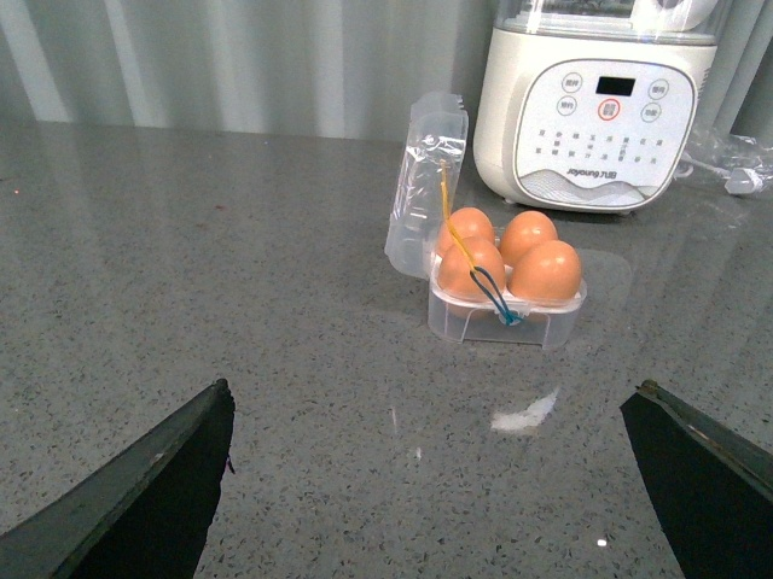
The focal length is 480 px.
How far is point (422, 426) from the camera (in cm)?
25.6
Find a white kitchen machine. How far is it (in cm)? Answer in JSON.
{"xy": [594, 83], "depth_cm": 41.9}
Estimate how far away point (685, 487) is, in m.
0.08
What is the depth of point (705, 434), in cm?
8.1
